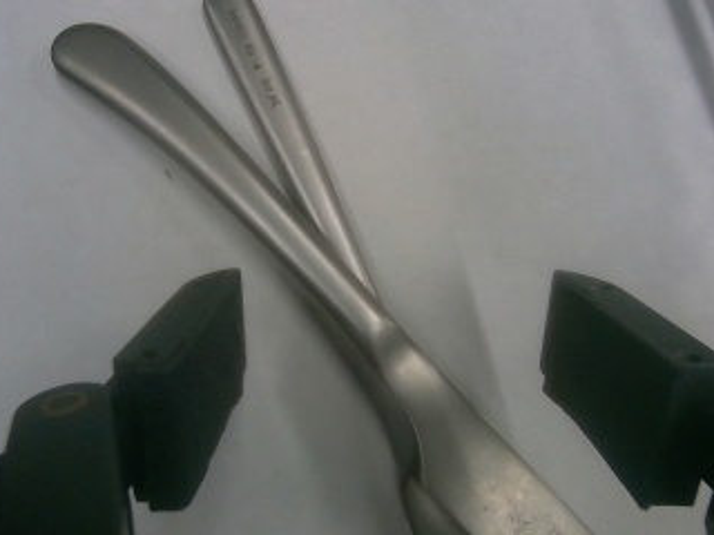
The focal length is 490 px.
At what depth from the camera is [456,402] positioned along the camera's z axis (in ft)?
0.361

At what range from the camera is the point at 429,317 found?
12.6 cm

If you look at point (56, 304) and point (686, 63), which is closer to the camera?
point (56, 304)

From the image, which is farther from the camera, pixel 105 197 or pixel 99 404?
pixel 105 197

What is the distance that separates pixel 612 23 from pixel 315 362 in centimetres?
13.0

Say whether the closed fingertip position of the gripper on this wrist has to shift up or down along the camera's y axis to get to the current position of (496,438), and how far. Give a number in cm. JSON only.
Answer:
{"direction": "down", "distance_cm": 3.0}

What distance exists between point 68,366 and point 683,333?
0.127 meters

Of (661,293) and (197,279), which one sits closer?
(197,279)

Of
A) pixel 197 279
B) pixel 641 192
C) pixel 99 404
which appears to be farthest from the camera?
pixel 641 192

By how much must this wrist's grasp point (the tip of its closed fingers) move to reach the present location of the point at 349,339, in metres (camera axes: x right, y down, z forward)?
(-0.009, 0.009, 0.004)

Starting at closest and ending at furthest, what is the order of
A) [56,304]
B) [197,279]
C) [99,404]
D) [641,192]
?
[99,404], [197,279], [56,304], [641,192]

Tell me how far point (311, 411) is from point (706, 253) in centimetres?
11.8

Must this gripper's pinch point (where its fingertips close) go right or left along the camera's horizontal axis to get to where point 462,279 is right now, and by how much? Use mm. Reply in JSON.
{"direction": "right", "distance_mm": 21}

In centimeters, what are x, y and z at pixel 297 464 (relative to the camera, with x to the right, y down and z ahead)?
(-1.4, 4.8, 11.8)

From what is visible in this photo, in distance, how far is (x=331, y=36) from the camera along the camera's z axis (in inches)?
5.20

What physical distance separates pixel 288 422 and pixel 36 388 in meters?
0.060

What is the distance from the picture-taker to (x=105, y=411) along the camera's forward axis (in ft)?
0.204

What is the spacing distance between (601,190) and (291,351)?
96 mm

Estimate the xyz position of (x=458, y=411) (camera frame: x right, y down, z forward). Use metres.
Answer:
(0.023, 0.033, 0.110)

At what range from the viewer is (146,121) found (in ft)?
0.393

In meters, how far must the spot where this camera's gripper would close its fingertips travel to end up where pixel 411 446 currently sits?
0.034

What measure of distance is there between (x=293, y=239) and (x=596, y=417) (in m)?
0.072

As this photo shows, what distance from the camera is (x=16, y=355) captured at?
0.113m

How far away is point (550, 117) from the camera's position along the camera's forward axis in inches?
5.39

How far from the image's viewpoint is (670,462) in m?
0.071

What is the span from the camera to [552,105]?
0.451 ft

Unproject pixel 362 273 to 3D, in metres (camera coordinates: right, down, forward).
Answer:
(0.001, 0.001, 0.122)
